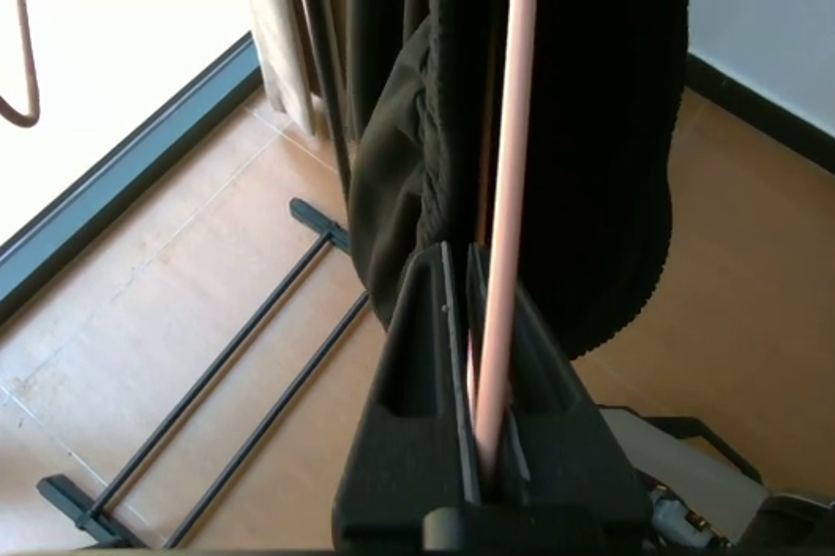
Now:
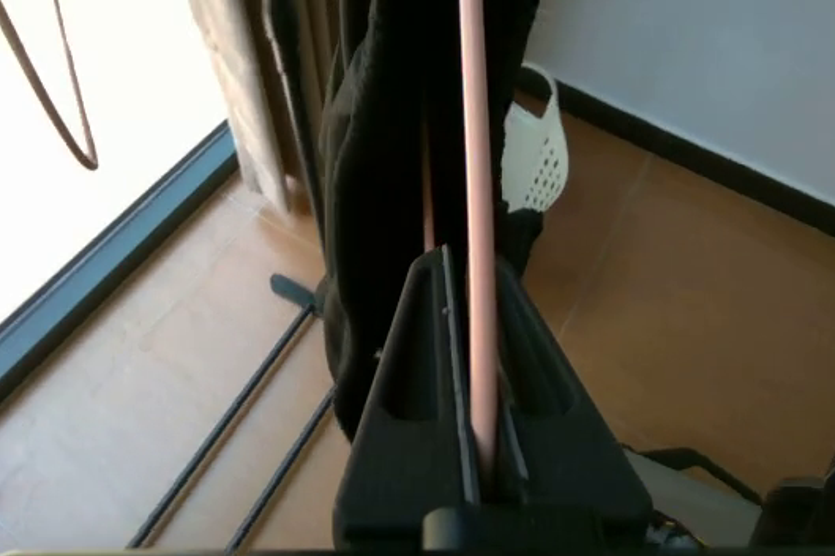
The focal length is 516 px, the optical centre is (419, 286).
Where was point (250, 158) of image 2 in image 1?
[274, 75]
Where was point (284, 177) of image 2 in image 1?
[310, 97]
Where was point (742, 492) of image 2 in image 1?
[743, 467]
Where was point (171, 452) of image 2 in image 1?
[185, 364]
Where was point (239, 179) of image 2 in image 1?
[263, 95]
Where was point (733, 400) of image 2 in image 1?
[749, 371]
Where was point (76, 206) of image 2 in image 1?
[98, 109]
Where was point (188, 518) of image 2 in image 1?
[199, 428]
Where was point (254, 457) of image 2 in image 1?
[265, 377]
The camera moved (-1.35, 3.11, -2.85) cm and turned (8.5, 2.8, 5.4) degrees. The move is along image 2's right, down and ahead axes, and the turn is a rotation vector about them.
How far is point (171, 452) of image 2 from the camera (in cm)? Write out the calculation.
Match in image 1: (185, 364)
Lens distortion: small
Without the rotation = (185, 364) rotated by (-8.5, -2.8, -5.4) degrees = (157, 472)
Shift in y = 472 - 452 = 20 px
Pixels from centre = 472 - 286 = 186 px
Depth = (focal length * move down - pixels from centre * move ahead) / shift = (516 * 3.11 - 186 * (-2.85)) / 20 = (1604.76 - (-530.1)) / 20 = 2134.86 / 20 = 106.7 cm
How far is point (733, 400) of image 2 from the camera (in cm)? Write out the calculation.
Match in image 1: (749, 371)
Lens distortion: small
Without the rotation = (749, 371) rotated by (-8.5, -2.8, -5.4) degrees = (734, 417)
Shift in y = 417 - 400 = 17 px
Pixels from centre = 417 - 286 = 131 px
Depth = (focal length * move down - pixels from centre * move ahead) / shift = (516 * 3.11 - 131 * (-2.85)) / 17 = (1604.76 - (-373.35)) / 17 = 1978.11 / 17 = 116.4 cm
